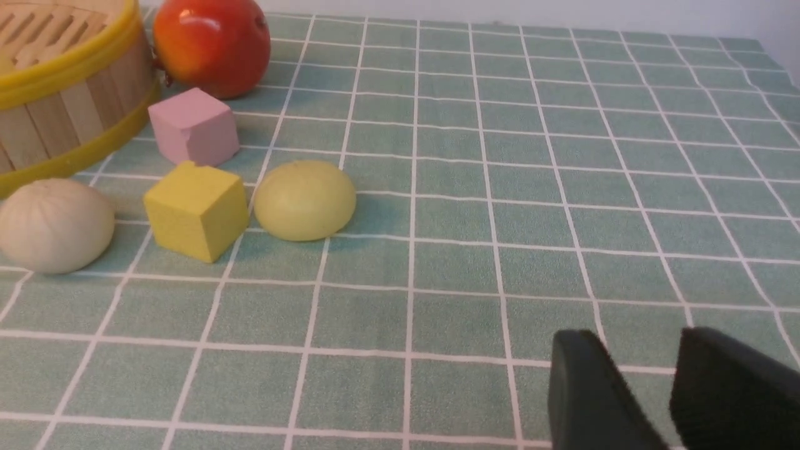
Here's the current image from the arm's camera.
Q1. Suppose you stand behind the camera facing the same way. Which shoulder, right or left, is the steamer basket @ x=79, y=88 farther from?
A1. Right

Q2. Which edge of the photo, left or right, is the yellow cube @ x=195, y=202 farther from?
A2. Right

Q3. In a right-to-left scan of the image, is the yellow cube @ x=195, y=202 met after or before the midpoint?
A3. After

